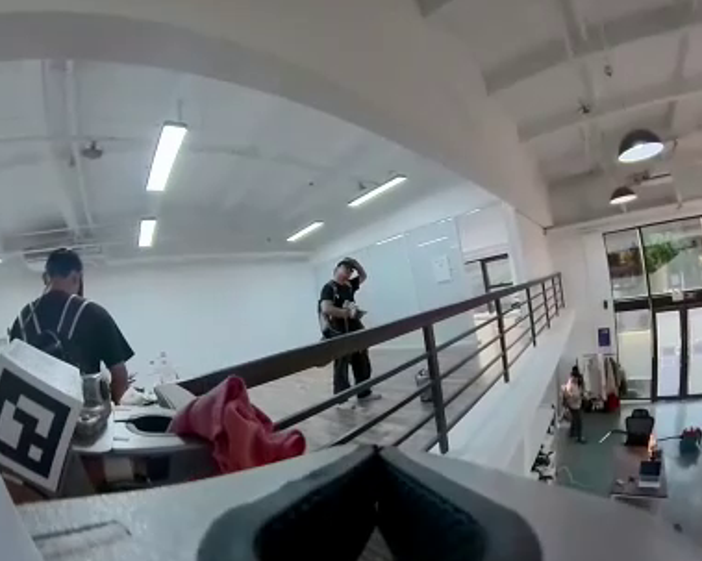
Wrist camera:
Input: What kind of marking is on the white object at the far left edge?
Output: It has a blocky black and white square marker, like a printed code.
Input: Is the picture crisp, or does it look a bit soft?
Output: It looks a bit soft, with little fine detail in the distant parts.
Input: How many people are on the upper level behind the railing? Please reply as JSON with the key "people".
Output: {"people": 2}
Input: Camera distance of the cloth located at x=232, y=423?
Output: Its depth is about 0.19 m.
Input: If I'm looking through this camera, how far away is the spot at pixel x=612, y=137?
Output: Looks like 3.65 m.
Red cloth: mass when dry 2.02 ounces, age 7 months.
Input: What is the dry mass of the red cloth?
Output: The red cloth has a dry mass of 2.02 ounces.
